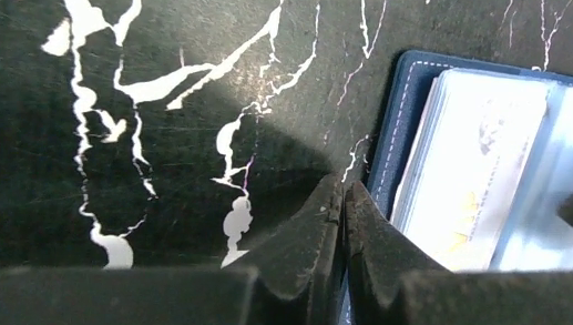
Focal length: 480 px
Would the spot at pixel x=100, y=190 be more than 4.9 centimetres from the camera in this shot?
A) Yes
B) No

A) Yes

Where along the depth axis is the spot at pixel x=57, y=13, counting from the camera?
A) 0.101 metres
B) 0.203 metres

A) 0.101 metres

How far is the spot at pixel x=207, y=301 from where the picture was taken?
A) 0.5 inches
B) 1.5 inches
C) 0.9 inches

B) 1.5 inches

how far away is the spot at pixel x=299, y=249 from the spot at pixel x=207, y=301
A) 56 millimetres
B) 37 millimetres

A) 56 millimetres

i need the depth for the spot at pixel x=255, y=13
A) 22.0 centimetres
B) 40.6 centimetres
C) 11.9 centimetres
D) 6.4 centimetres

C) 11.9 centimetres

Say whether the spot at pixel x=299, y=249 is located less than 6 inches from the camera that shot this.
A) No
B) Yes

B) Yes

